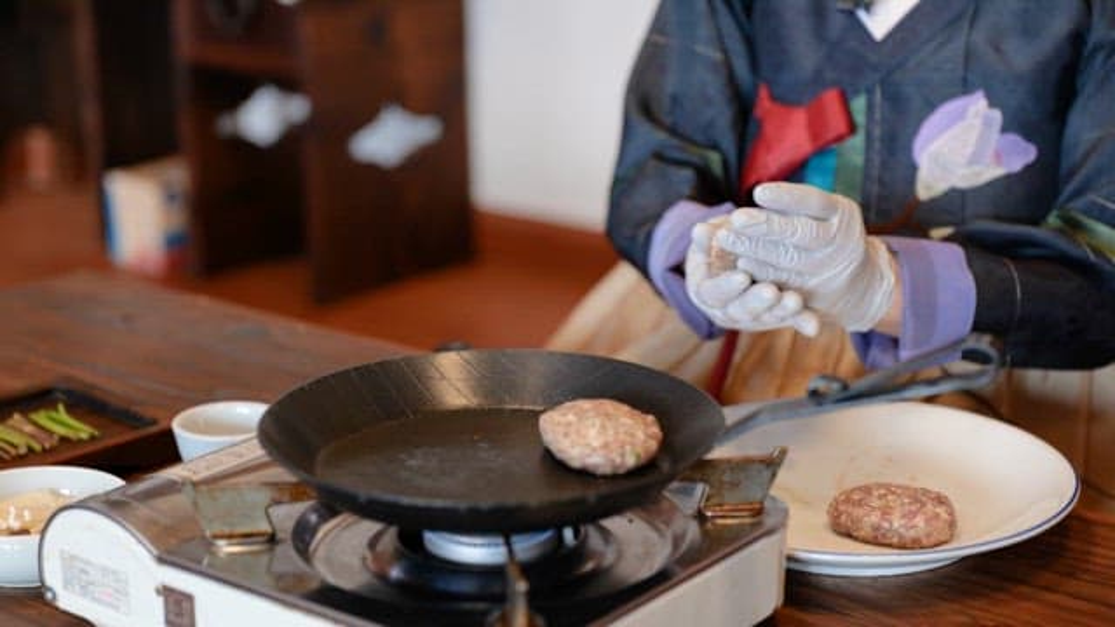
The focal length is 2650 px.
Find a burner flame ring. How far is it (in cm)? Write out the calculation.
Position in the image: (490, 546)
Opposite edges: (425, 547), (558, 544)
Size in the image = sqrt((558 - 425)^2 + (547 - 544)^2) = 133 px
True size ≈ 7.6 cm
Depth = focal length * true size / size in the image = 2650 * 7.6 / 133 = 151.4 cm
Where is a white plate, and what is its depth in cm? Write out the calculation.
Position in the image: (913, 455)
Opposite edges: (715, 455), (1077, 483)
Size in the image = sqrt((1077 - 715)^2 + (483 - 455)^2) = 363 px
True size ≈ 25.0 cm
Depth = focal length * true size / size in the image = 2650 * 25.0 / 363 = 182.5 cm
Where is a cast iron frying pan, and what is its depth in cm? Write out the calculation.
Position in the image: (476, 438)
Opposite edges: (260, 441), (720, 431)
Size in the image = sqrt((720 - 260)^2 + (441 - 431)^2) = 460 px
True size ≈ 27.2 cm
Depth = focal length * true size / size in the image = 2650 * 27.2 / 460 = 156.7 cm
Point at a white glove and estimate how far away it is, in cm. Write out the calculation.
Position in the image: (814, 251)
Opposite edges: (743, 208), (889, 300)
Size in the image = sqrt((889 - 743)^2 + (300 - 208)^2) = 173 px
True size ≈ 12.0 cm
Depth = focal length * true size / size in the image = 2650 * 12.0 / 173 = 183.8 cm
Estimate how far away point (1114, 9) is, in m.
2.08
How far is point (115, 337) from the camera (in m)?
2.14
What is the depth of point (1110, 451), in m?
2.15
